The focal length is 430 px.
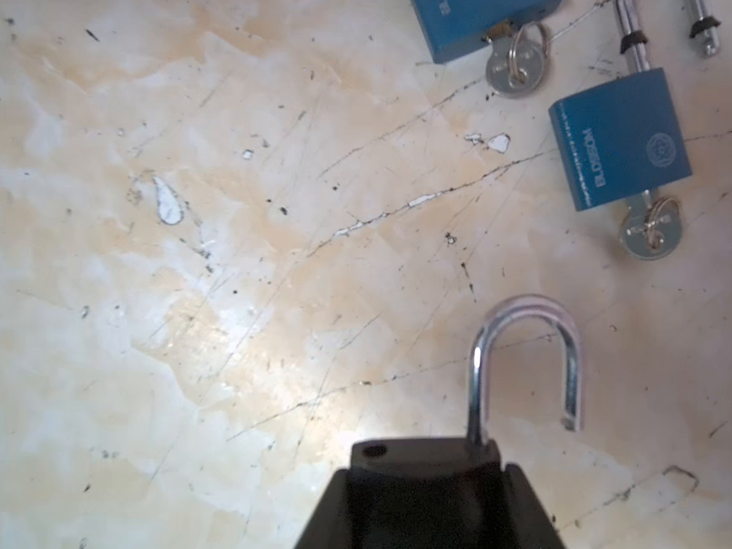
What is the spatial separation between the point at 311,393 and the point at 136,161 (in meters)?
0.099

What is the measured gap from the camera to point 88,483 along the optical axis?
0.171 metres

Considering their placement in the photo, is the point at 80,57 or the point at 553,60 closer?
the point at 553,60

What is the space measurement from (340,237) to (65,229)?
3.87 inches

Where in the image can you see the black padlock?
[422,532]

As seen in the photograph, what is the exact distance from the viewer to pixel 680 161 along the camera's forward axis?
122mm

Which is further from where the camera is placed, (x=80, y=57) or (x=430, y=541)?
(x=80, y=57)

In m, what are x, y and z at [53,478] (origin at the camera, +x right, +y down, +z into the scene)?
(-0.110, 0.068, 0.172)

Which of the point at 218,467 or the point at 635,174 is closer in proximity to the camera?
the point at 635,174

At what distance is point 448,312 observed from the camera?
14.8 cm

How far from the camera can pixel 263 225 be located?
0.156 metres

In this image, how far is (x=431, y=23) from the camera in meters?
0.130

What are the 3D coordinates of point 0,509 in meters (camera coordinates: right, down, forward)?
(-0.129, 0.078, 0.176)

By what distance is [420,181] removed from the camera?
14.7 cm

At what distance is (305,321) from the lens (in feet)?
0.511

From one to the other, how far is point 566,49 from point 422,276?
8.9 centimetres

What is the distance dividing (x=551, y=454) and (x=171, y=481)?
13.5 centimetres

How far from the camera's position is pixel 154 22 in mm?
158
